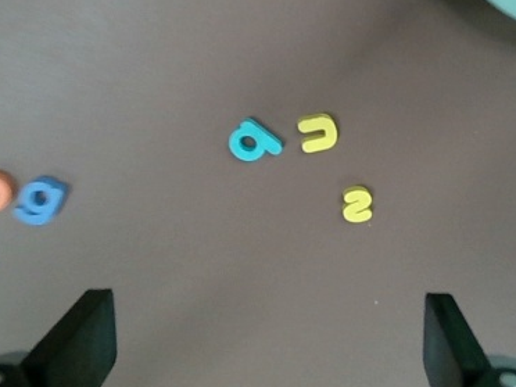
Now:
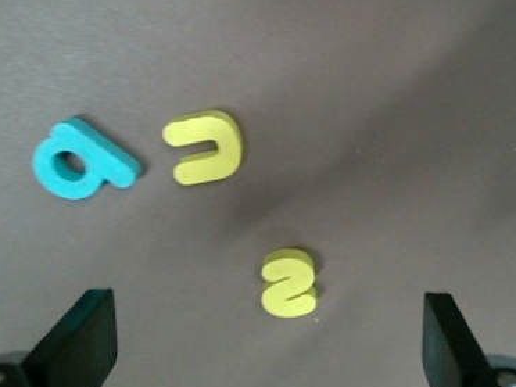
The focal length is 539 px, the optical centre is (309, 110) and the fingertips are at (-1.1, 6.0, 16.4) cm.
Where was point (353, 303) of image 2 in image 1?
[390, 215]
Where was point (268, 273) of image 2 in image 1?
[347, 198]
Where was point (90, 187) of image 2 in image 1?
[258, 154]
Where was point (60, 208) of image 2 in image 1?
[241, 166]
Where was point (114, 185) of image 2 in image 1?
[270, 153]
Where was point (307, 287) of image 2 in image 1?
[367, 206]
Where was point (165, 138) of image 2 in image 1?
[299, 128]
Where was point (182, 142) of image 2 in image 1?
[307, 130]
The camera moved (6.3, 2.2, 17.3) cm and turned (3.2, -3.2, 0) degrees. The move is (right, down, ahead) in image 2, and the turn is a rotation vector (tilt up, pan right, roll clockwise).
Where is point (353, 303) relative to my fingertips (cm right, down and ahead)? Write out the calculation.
Match in image 1: (390, 215)
Lens distortion: small
Without the rotation = (390, 215) rotated by (-3.2, 3.2, 0) degrees = (422, 248)
Parallax in x = 422 - 353 = 69 px
Pixels from centre = 422 - 309 = 113 px
Depth = (focal length * move right - pixels from centre * move ahead) / parallax = (539 * 6.3 - 113 * 17.3) / 69 = (3395.7 - 1954.9) / 69 = 1440.8 / 69 = 20.9 cm
Right of the camera = (x - centre x) * depth / focal length = (353 - 309) * 20.9 / 539 = 1.7 cm
Down from the camera = (y - centre y) * depth / focal length = (303 - 110) * 20.9 / 539 = 7.5 cm
From the fingertips = (right, down, depth) - fingertips = (1.7, 7.5, 20.9) - (-1.1, 6.0, 16.4) = (2.8, 1.5, 4.5) cm
Between the fingers? no
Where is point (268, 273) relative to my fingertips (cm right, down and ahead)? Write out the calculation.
Match in image 1: (347, 198)
Lens distortion: small
Without the rotation = (347, 198) rotated by (-3.2, 3.2, 0) degrees = (378, 230)
Parallax in x = 378 - 268 = 110 px
Pixels from centre = 378 - 309 = 69 px
Depth = (focal length * move right - pixels from centre * move ahead) / parallax = (539 * 6.3 - 69 * 17.3) / 110 = (3395.7 - 1193.7) / 110 = 2202 / 110 = 20.0 cm
Right of the camera = (x - centre x) * depth / focal length = (268 - 309) * 20.0 / 539 = -1.5 cm
Down from the camera = (y - centre y) * depth / focal length = (273 - 110) * 20.0 / 539 = 6.0 cm
From the fingertips = (right, down, depth) - fingertips = (-1.5, 6.0, 20.0) - (-1.1, 6.0, 16.4) = (-0.4, 0.0, 3.6) cm
Between the fingers? no
